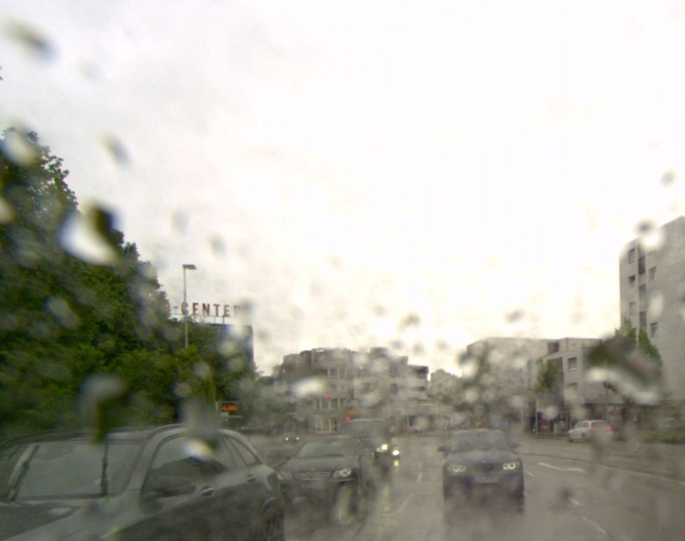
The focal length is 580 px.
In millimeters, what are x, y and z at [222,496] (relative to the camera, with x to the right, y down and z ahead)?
(-1095, 2093, 5584)

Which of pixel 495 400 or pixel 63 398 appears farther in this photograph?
pixel 495 400

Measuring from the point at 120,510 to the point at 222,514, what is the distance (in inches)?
46.1

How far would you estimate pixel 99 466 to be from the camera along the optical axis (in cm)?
484

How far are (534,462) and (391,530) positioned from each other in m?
13.1

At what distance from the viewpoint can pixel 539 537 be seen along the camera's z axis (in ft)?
23.6

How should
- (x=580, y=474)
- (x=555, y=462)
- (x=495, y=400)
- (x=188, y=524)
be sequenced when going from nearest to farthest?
(x=188, y=524) → (x=580, y=474) → (x=555, y=462) → (x=495, y=400)

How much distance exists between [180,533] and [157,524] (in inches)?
12.0

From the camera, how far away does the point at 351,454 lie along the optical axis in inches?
555

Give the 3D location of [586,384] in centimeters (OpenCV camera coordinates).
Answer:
(2515, 1090, 5586)

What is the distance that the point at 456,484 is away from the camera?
1097cm

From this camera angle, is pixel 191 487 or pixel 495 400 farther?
pixel 495 400

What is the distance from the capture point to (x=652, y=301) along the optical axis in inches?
2114

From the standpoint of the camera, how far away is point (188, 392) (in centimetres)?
1508

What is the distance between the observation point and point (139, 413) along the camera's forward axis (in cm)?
1435

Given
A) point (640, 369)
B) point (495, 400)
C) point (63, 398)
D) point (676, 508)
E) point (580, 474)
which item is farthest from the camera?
point (495, 400)

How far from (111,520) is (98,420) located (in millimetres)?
8072

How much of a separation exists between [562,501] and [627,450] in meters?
16.5

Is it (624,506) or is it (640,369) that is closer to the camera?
(624,506)

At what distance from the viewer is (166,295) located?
44.7 meters

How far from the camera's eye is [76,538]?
4.05 meters

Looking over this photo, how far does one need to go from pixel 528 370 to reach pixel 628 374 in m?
28.2

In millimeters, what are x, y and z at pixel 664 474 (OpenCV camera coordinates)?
(8566, 5167, 13356)
